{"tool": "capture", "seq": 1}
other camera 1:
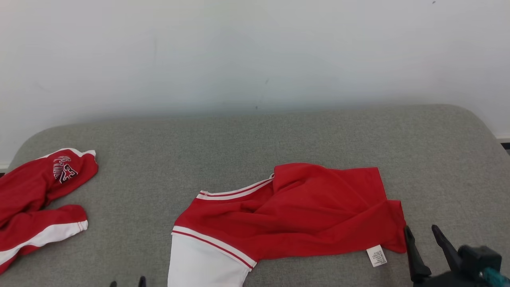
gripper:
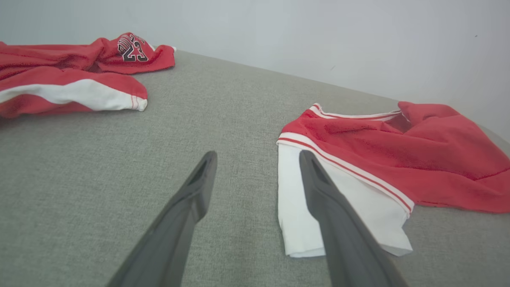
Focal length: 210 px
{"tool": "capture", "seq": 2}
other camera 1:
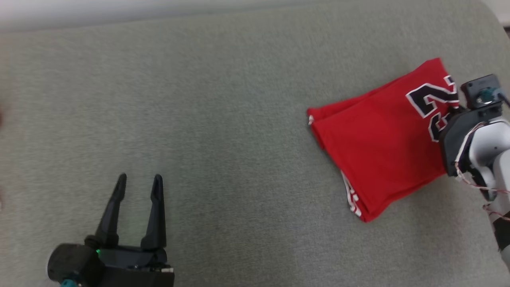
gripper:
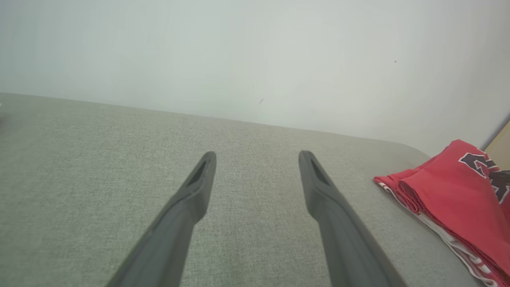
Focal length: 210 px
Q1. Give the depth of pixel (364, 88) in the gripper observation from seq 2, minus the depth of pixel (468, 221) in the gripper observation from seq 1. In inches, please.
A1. 15.7 inches.

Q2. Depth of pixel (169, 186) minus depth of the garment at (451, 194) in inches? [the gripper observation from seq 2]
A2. -2.9 inches.

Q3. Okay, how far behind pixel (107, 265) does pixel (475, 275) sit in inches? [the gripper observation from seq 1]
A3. 1.7 inches.

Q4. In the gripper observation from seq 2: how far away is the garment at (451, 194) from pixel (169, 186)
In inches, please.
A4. 14.3 inches.

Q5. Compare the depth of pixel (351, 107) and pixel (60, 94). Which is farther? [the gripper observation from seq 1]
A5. Pixel (351, 107).

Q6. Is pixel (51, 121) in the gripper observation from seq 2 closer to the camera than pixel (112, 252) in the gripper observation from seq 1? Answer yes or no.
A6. No.

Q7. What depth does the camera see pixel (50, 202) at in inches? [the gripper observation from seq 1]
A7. 6.0 inches.

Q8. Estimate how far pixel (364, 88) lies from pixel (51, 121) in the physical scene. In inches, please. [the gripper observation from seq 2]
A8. 27.8 inches.

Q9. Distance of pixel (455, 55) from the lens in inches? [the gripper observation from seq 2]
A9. 24.6 inches.

